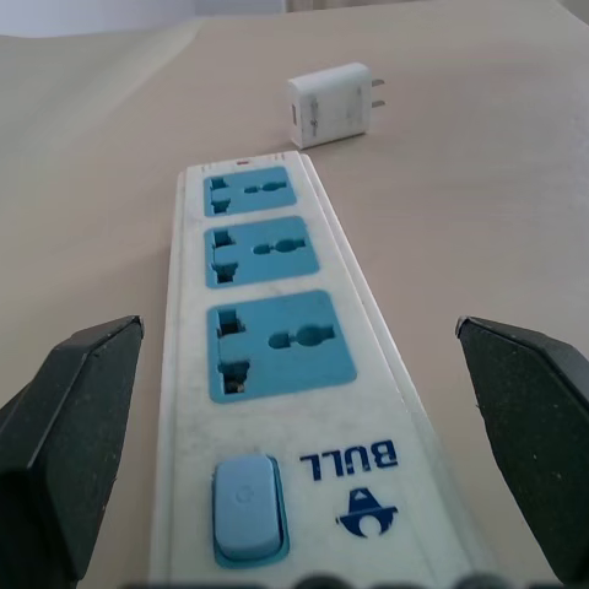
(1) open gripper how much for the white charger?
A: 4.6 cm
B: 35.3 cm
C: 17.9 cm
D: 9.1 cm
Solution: A
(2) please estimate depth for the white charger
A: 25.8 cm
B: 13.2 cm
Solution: A
